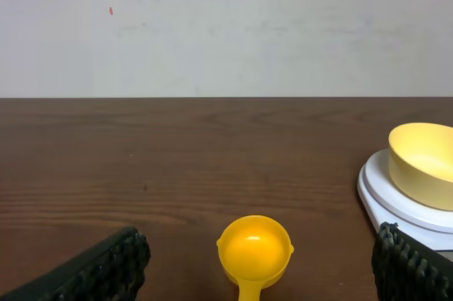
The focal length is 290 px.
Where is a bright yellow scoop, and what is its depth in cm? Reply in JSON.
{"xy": [256, 248], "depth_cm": 27.1}
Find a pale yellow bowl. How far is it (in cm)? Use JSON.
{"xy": [450, 169], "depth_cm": 33.9}
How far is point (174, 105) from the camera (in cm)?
56.1
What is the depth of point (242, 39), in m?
0.55
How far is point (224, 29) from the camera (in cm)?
53.8
